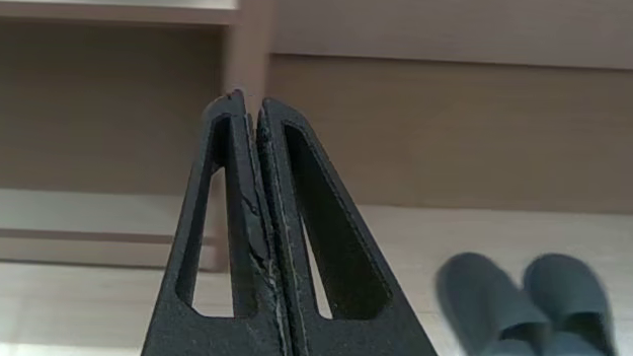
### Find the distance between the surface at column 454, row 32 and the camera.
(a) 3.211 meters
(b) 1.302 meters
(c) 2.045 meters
(b) 1.302 meters

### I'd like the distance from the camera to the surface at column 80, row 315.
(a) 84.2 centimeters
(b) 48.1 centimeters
(a) 84.2 centimeters

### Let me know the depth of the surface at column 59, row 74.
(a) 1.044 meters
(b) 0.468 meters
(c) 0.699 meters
(a) 1.044 meters

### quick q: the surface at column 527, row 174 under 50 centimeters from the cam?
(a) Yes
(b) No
(b) No

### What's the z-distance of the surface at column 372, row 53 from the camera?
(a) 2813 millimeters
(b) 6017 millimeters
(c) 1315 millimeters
(c) 1315 millimeters

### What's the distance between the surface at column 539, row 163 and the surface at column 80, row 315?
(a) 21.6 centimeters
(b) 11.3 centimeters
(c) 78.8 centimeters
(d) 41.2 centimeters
(c) 78.8 centimeters

